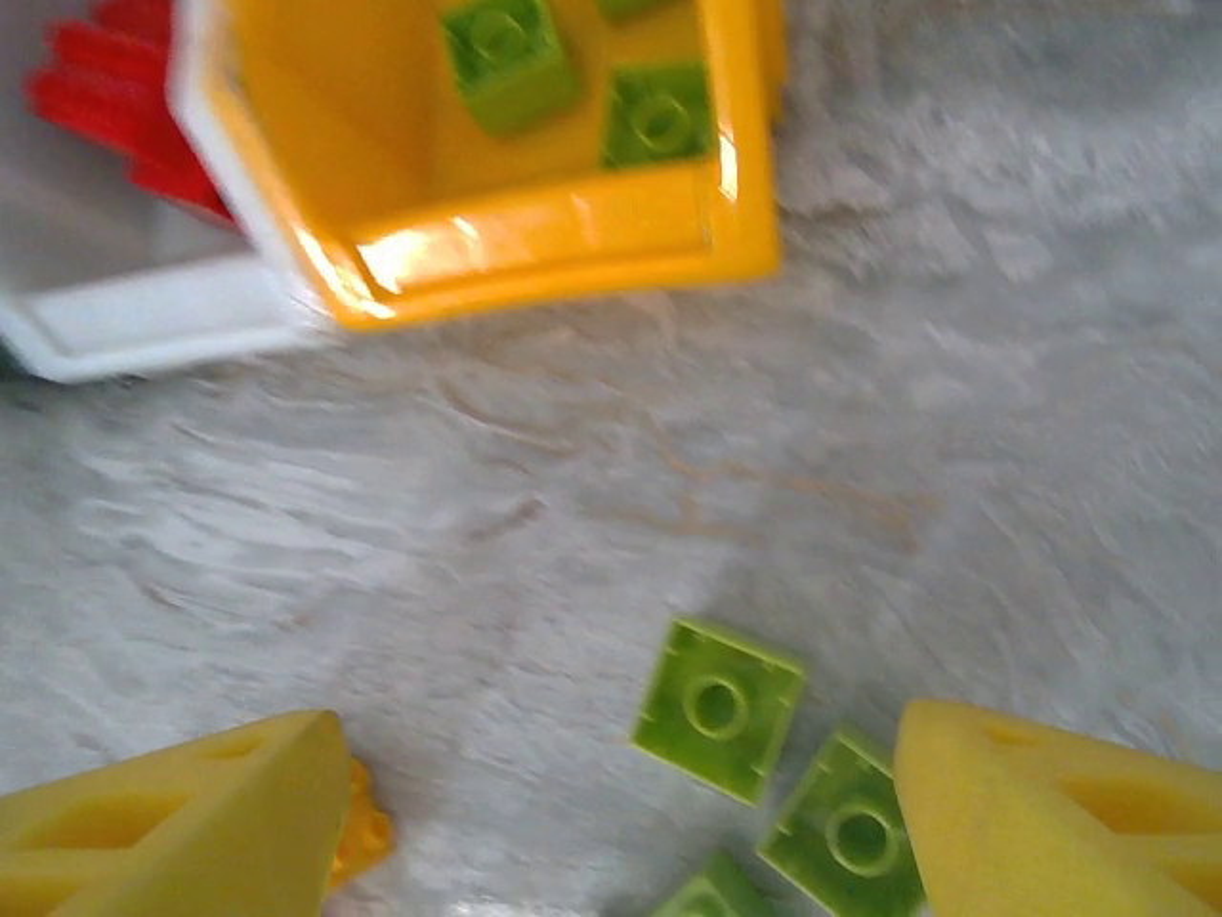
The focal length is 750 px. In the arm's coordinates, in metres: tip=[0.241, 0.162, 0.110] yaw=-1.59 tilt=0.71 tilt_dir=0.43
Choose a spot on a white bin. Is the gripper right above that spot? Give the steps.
White bin: at (159, 285)
Spot straight below the gripper: (747, 676)
Gap right in the picture: about -0.158 m
Gap up in the picture: about 0.109 m
Picture right, in the arm's axes = (cos(yaw), sin(yaw)) = (cos(-1.59), sin(-1.59)) = (-0.019, -1.000)
Picture up, in the arm's axes = (-sin(yaw), cos(yaw)) = (1.000, -0.019)
Move = gap right * picture right + gap up * picture up = -0.158 * (-0.019, -1.000) + 0.109 * (1.000, -0.019) = (0.112, 0.156) m
Target = tip + move = (0.241, 0.162) + (0.112, 0.156) = (0.353, 0.318) m
Distance to move = sqrt(0.112^2 + 0.156^2) = 0.192 m
Lined up (within 0.02 m)? 0.192 >= 0.02, so no
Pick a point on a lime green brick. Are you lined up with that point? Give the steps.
Lime green brick: at (510, 65)
Spot straight below the gripper: (747, 676)
Gap right in the picture: about -0.056 m
Gap up in the picture: about 0.166 m
Picture right, in the arm's axes = (cos(yaw), sin(yaw)) = (cos(-1.59), sin(-1.59)) = (-0.019, -1.000)
Picture up, in the arm's axes = (-sin(yaw), cos(yaw)) = (1.000, -0.019)
Move = gap right * picture right + gap up * picture up = -0.056 * (-0.019, -1.000) + 0.166 * (1.000, -0.019) = (0.167, 0.053) m
Target = tip + move = (0.241, 0.162) + (0.167, 0.053) = (0.408, 0.215) m
Distance to move = sqrt(0.167^2 + 0.053^2) = 0.175 m
Lined up (within 0.02 m)? 0.175 >= 0.02, so no
